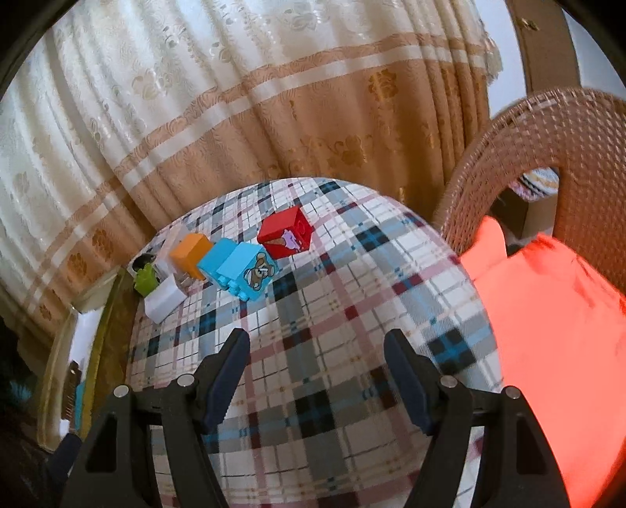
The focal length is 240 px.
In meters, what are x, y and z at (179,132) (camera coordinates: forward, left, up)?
(0.339, 0.253, 0.254)

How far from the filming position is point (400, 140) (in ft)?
1.74

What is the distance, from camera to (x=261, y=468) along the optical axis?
0.10m

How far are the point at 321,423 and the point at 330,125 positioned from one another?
53.6 cm

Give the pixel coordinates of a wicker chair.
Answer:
(509, 156)

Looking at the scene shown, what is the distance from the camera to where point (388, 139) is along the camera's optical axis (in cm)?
52.9

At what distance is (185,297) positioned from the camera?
0.776 ft

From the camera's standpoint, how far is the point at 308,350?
148 millimetres

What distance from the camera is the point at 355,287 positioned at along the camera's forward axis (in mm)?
166

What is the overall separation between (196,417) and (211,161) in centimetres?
44.6

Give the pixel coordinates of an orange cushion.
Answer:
[556,332]

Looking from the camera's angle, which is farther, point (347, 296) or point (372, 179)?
point (372, 179)

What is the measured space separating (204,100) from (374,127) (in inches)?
14.92

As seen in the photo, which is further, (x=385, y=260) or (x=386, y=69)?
(x=386, y=69)

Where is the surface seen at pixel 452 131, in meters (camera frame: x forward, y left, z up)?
(0.434, -0.325, 0.328)

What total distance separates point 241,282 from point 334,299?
0.248 feet

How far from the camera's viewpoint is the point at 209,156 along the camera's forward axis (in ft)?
1.26

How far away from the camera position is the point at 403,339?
94 mm

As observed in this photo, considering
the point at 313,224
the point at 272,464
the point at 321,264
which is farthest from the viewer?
the point at 313,224
